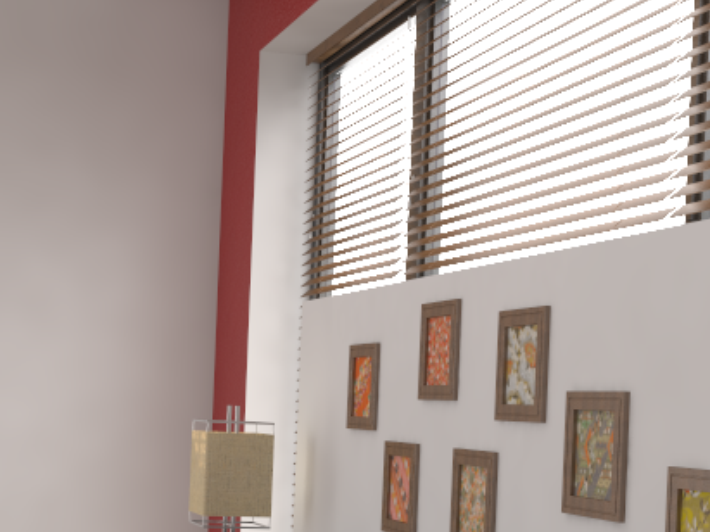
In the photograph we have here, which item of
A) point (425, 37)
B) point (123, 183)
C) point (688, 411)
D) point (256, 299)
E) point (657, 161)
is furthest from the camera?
point (123, 183)

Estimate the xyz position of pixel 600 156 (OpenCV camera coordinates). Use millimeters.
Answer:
(492, -217, 3180)

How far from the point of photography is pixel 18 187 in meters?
5.42

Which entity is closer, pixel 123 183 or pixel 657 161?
pixel 657 161

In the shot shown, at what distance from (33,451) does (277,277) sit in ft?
3.59

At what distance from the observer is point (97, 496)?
17.8 ft

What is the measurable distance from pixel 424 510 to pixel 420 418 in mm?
194

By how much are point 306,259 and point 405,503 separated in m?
2.03

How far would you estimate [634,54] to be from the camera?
3179 millimetres

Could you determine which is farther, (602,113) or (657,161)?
(602,113)

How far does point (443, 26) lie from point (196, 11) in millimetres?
1668

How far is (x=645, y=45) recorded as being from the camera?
3139 mm

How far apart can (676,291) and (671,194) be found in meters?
0.76

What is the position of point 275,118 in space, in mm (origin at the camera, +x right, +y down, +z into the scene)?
(-270, -492, 5204)

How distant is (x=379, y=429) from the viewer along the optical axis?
3.47 metres

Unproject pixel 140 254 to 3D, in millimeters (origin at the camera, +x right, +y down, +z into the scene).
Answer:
(-775, -41, 5532)

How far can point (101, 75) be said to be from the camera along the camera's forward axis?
5.54m

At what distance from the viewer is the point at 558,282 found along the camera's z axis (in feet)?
8.64

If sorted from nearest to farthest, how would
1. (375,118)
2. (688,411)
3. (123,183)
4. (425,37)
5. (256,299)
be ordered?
(688,411)
(425,37)
(375,118)
(256,299)
(123,183)

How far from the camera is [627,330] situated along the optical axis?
239 cm

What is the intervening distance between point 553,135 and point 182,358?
2.38m

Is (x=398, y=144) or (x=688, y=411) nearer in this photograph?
(x=688, y=411)

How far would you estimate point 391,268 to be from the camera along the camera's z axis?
14.8 feet
